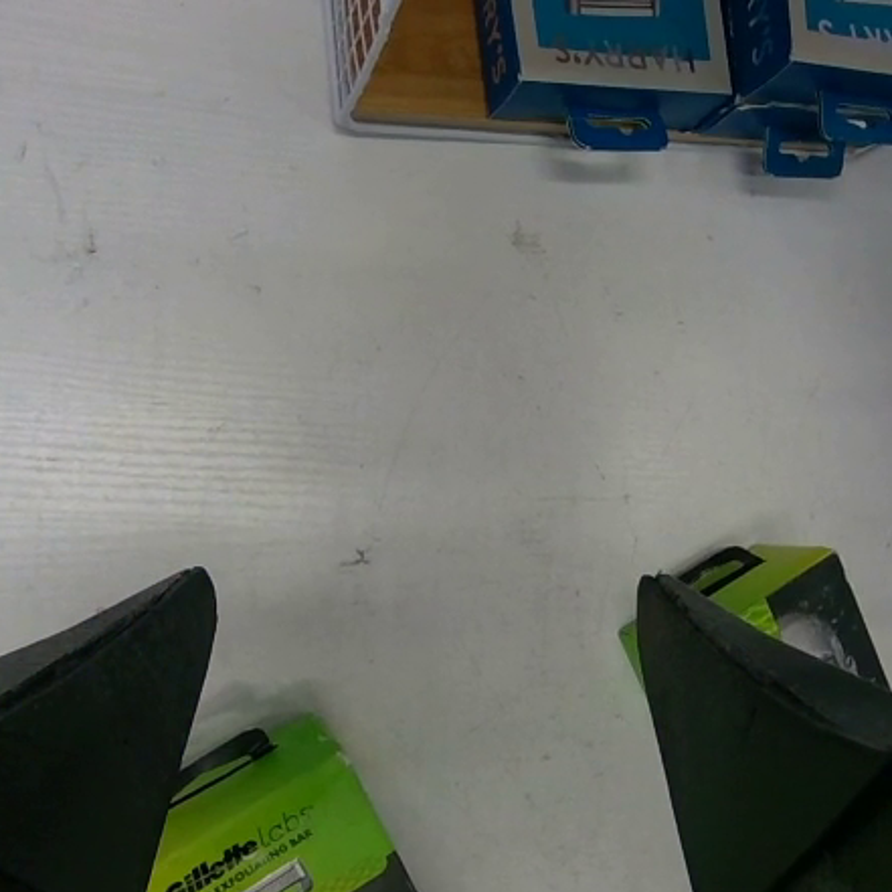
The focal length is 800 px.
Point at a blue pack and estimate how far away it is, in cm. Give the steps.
Pixel: (617, 69)
Opposite edges: (484, 74), (729, 74)
Size in the image = 729 − 484 = 245 px
Real size ≈ 11.3 cm
Distance from the camera = focal length × real size / size in the image = 800 × 11.3 / 245 = 36.9 cm
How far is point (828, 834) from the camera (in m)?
0.074
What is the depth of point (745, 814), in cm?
9.5
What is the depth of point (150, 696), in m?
0.118
